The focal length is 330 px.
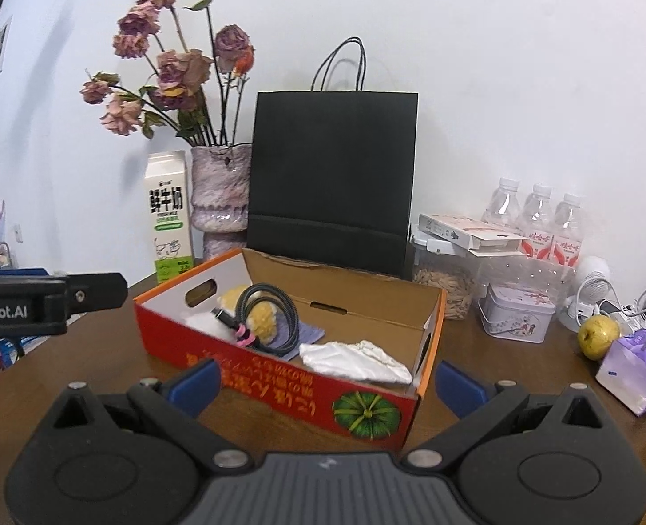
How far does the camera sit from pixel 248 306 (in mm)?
366

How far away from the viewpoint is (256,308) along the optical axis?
1.219 ft

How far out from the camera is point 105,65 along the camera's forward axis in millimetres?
638

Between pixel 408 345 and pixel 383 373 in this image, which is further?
pixel 408 345

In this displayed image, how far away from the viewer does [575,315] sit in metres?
0.444

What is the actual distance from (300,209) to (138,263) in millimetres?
556

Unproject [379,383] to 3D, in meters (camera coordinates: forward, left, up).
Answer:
(0.305, -0.055, -0.118)

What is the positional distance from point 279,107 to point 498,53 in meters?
0.381

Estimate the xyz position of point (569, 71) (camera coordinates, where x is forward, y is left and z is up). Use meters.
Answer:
(0.378, -0.422, 0.342)

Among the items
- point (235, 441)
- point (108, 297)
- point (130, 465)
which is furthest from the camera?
point (235, 441)

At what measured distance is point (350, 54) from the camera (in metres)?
0.495

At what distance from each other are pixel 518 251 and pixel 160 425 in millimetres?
468

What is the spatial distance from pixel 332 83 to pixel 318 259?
312mm

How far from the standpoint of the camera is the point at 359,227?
473 mm

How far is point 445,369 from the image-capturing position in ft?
0.382

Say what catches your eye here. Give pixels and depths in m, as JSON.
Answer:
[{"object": "brown wooden table", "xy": [83, 363], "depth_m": 0.326}, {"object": "plain white wall", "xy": [483, 74], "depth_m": 0.438}, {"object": "yellow-green fruit", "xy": [599, 330], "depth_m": 0.343}, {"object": "small tin", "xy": [516, 312], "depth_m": 0.414}, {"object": "black paper shopping bag", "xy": [332, 176], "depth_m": 0.465}]

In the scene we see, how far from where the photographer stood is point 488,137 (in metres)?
0.473

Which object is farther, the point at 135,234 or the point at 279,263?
the point at 135,234
